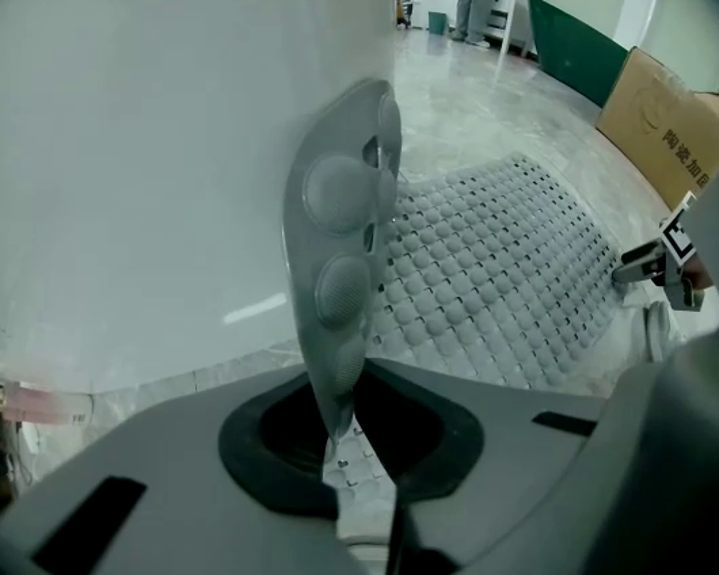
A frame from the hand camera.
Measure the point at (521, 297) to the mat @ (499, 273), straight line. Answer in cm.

About 4.4 cm, straight-line.

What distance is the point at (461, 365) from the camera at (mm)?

Depth: 216 mm.

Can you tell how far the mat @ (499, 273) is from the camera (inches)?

Depth: 10.0 in.

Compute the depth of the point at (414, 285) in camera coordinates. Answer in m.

The point at (414, 285) sits about 0.252 m away.

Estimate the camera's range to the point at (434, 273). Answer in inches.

It's 10.1 in away.

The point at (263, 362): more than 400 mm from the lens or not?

No

